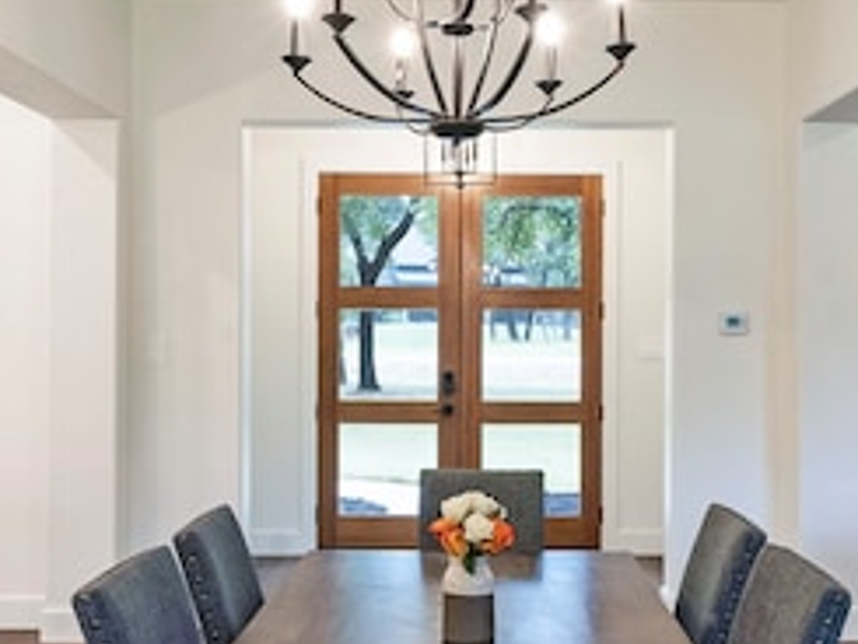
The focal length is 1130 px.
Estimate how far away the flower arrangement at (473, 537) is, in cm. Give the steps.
Endpoints: (442, 551), (507, 508)
Actual span: about 15.6 cm
Apparent span = sqrt((507 - 442)^2 + (551 - 508)^2) = 78 px
Distance from the camera = focal length * actual span / apparent span = 1130 * 15.6 / 78 = 226.0 cm
